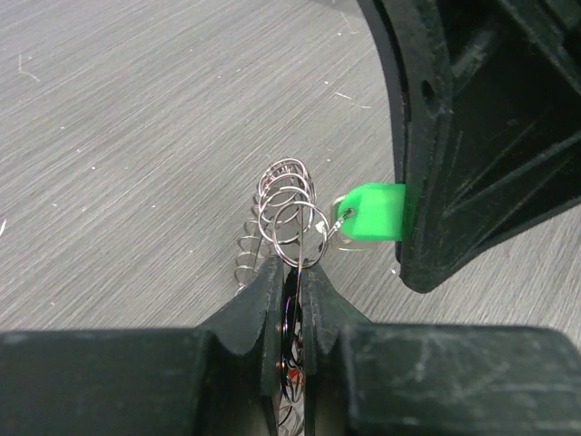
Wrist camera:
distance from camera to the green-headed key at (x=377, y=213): 13.1 centimetres.
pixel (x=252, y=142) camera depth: 34.8 centimetres.
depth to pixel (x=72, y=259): 28.4 centimetres.
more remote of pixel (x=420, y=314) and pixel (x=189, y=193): Pixel (x=189, y=193).
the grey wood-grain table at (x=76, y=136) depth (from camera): 35.1 centimetres.
